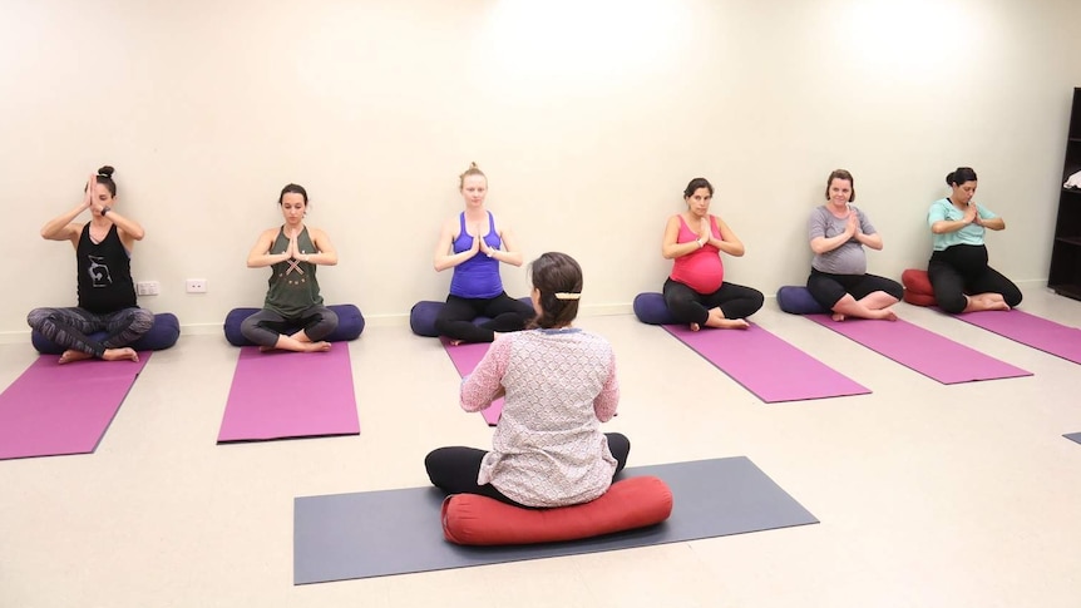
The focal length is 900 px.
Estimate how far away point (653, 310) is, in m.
5.809
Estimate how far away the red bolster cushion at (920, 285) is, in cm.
641.4
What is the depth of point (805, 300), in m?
6.145
